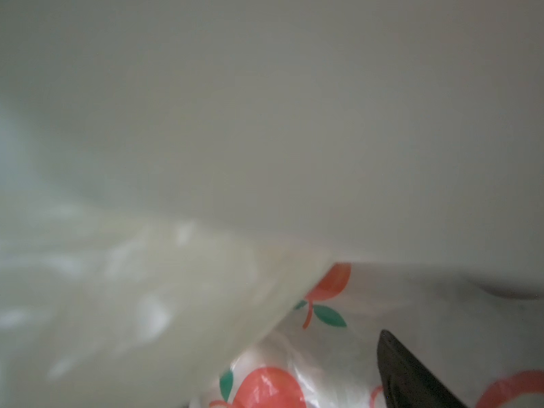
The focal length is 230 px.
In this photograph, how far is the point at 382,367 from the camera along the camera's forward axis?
0.08m

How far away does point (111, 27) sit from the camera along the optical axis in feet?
0.75

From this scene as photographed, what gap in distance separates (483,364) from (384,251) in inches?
2.84

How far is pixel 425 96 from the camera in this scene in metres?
0.15

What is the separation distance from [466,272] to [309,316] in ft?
0.30

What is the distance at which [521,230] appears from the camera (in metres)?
0.12

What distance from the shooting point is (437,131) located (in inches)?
5.54

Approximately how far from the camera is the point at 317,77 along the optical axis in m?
0.17

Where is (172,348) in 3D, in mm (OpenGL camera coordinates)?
(-66, -91, -155)

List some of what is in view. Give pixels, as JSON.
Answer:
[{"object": "bag", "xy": [340, 352]}]

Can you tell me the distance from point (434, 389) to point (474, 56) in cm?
18.2

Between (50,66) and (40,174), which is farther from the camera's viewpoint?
(50,66)

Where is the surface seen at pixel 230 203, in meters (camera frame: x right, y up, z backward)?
(-0.029, 0.000, -0.166)

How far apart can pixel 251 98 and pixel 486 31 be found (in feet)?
0.52

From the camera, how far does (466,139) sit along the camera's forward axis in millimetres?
136

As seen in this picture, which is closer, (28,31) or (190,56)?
(190,56)

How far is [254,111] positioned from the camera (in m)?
0.18

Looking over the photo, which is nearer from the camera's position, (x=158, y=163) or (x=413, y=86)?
(x=413, y=86)
